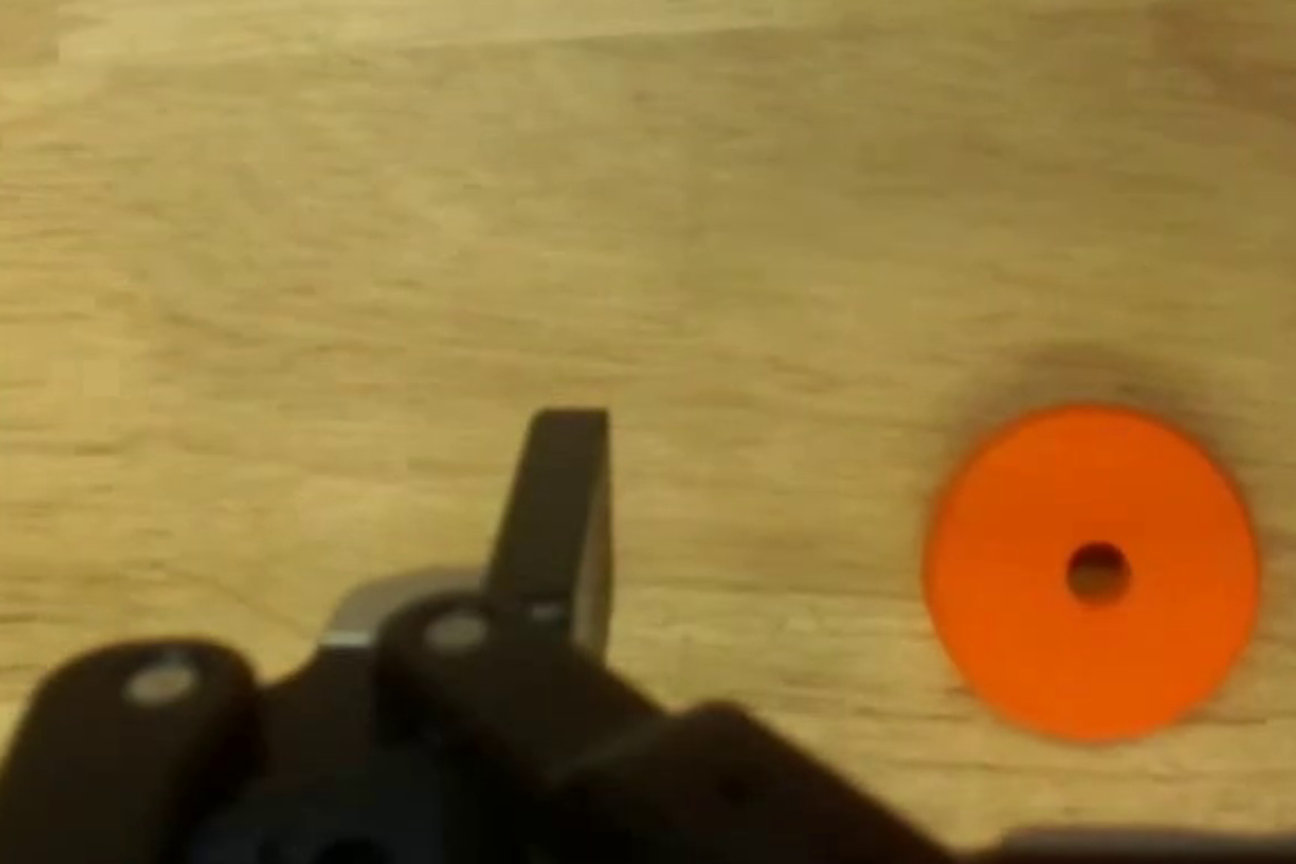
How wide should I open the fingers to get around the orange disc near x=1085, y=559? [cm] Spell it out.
Four centimetres.

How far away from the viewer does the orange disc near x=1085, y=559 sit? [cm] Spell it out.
Eighteen centimetres.

